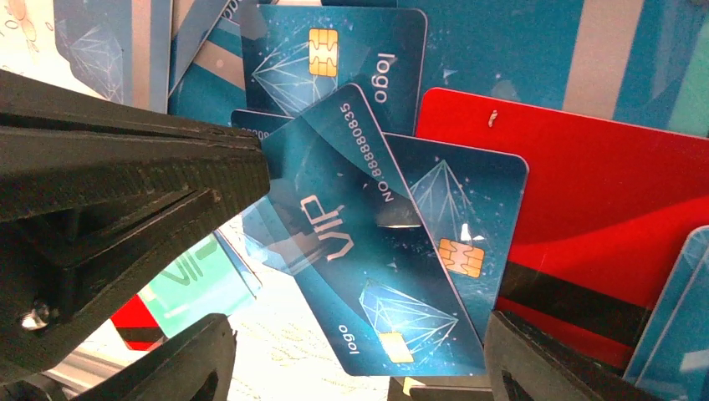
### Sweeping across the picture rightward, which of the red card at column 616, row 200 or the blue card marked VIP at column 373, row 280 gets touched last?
The red card.

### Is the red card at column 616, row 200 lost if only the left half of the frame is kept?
Yes.

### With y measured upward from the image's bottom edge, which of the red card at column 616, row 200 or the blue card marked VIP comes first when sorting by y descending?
The red card.

